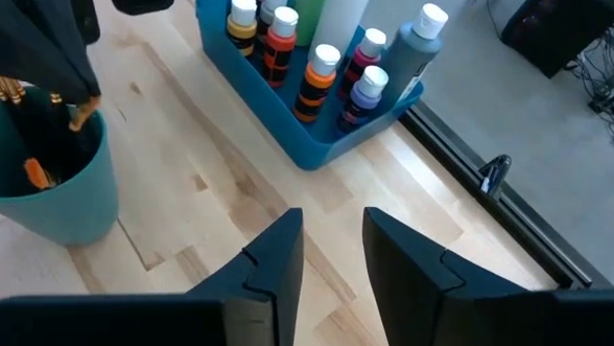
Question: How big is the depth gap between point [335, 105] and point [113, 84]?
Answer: Looks like 6.9cm.

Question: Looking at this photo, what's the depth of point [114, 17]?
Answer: The camera is 44.2cm from point [114, 17].

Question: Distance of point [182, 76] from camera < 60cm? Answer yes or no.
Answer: yes

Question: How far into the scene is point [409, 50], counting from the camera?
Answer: 34.6cm or so.

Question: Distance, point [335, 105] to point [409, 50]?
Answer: 13.5cm

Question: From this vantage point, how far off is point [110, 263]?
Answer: About 29.5cm from the camera.

